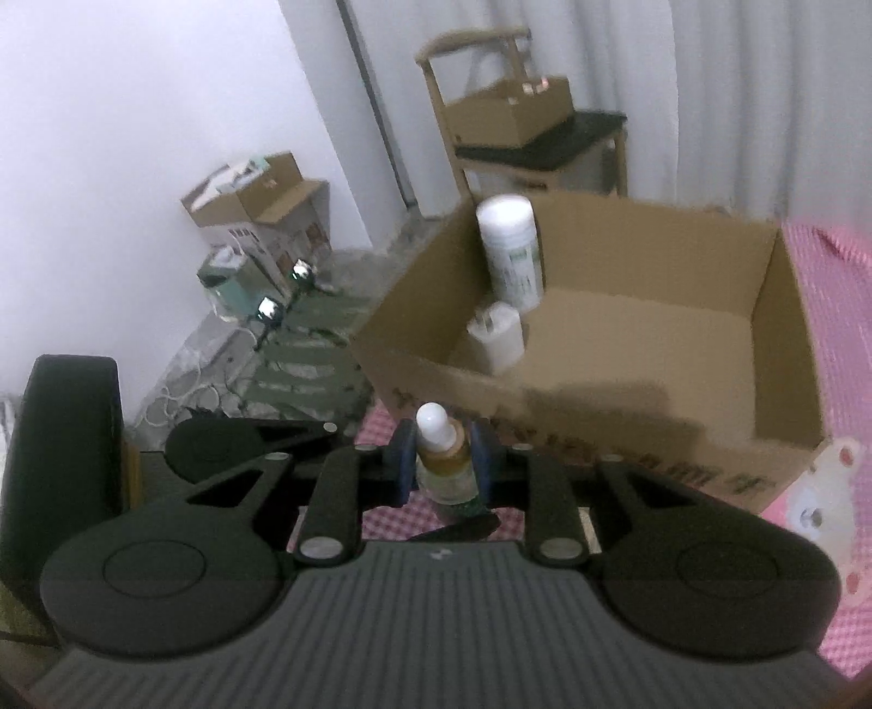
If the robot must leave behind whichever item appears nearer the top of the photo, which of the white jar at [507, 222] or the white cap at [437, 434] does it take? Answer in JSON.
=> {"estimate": "the white cap"}
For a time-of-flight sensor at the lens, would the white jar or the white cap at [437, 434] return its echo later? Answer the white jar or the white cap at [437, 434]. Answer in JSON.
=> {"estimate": "the white jar"}
